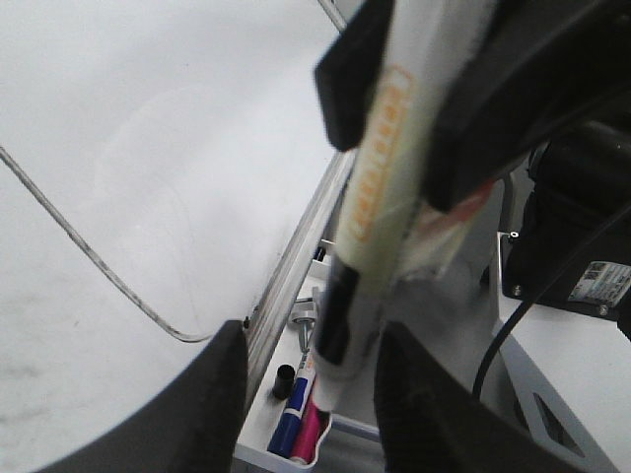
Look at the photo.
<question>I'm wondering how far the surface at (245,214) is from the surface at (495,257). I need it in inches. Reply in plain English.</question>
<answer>Going straight from the surface at (495,257) to the surface at (245,214) covers 11.5 inches.</answer>
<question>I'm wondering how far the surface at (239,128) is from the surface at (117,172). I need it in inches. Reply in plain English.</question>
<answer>Going straight from the surface at (117,172) to the surface at (239,128) covers 3.9 inches.</answer>
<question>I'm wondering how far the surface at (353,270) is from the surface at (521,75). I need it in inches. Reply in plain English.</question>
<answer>Going straight from the surface at (521,75) to the surface at (353,270) covers 1.8 inches.</answer>
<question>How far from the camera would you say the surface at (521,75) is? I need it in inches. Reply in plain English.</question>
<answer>The camera sees the surface at (521,75) at a depth of 2.9 inches.</answer>
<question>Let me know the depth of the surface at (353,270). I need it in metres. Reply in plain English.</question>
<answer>From where the picture was taken, the surface at (353,270) is about 0.098 metres away.</answer>
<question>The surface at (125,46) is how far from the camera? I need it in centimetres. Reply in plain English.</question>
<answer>Measured from the camera, the surface at (125,46) is 25.3 centimetres away.</answer>
